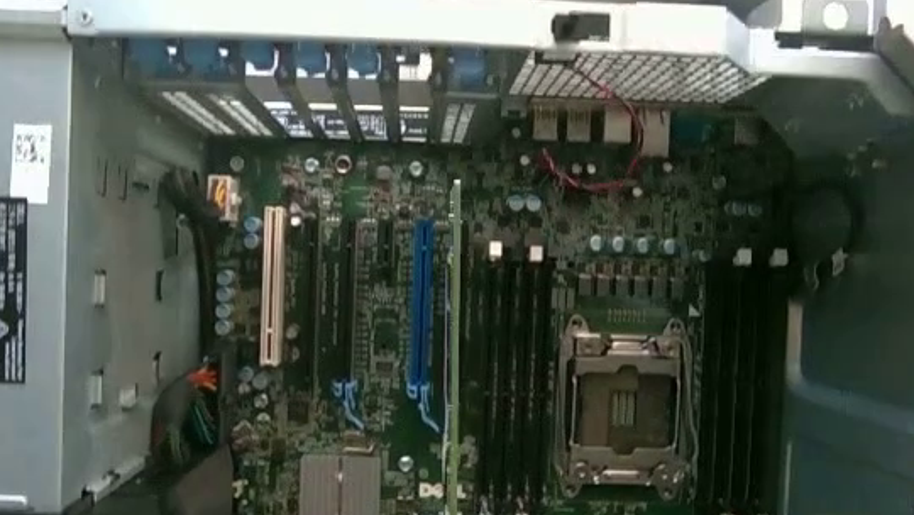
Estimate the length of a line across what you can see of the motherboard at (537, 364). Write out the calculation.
Actual size ≈ 30.9 cm
Edges: (227, 353), (778, 374)
Apparent size = √((778 − 227)² + (374 − 353)²) = 551 px
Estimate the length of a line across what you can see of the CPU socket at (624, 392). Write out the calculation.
Actual size ≈ 8.3 cm
Edges: (621, 483), (626, 336)
Apparent size = √((626 − 621)² + (483 − 336)²) = 147 px
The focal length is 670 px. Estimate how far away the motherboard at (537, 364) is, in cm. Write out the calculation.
Depth = focal length × actual size / apparent size = 670 × 30.9 / 551 = 37.6 cm
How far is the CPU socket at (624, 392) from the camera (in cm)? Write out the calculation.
Depth = focal length × actual size / apparent size = 670 × 8.3 / 147 = 37.8 cm
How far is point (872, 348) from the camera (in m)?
0.307
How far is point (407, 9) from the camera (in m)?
0.222
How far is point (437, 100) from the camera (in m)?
0.276
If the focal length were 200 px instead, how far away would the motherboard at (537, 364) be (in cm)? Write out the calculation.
Depth = focal length × actual size / apparent size = 200 × 30.9 / 551 = 11.2 cm
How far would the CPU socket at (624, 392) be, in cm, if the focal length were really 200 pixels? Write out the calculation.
Depth = focal length × actual size / apparent size = 200 × 8.3 / 147 = 11.3 cm
